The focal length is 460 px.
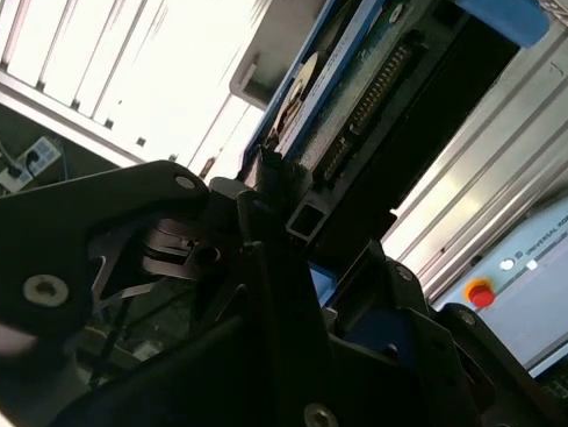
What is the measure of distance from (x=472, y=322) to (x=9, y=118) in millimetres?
1553

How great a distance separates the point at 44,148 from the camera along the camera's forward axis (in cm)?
139.7

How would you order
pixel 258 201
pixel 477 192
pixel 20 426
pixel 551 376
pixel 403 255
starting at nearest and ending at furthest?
pixel 20 426 < pixel 258 201 < pixel 477 192 < pixel 403 255 < pixel 551 376

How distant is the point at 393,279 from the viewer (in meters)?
0.12

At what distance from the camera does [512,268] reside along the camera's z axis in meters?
0.58

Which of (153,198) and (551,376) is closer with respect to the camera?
(153,198)

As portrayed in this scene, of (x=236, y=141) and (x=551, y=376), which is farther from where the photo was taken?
(x=551, y=376)

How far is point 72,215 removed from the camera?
0.272ft

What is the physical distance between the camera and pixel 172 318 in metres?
1.73

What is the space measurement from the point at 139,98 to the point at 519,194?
468mm

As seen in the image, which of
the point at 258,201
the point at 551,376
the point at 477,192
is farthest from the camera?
the point at 551,376

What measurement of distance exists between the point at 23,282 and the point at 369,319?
0.262 ft

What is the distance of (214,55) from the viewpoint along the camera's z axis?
1.601 ft

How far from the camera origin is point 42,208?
0.08 metres

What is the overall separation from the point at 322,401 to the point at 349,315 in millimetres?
60

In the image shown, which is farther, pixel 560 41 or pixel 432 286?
pixel 432 286

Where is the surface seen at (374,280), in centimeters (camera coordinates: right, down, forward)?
(2.4, 1.8, 12.5)

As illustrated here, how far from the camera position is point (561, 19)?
1.510 ft

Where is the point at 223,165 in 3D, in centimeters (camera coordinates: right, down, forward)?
(-7.2, -5.6, 55.0)

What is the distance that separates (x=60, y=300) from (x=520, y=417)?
0.09m

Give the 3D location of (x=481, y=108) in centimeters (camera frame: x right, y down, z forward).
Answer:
(22.1, -11.7, 52.0)

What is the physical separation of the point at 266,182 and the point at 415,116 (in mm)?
49

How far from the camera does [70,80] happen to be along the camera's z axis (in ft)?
1.63
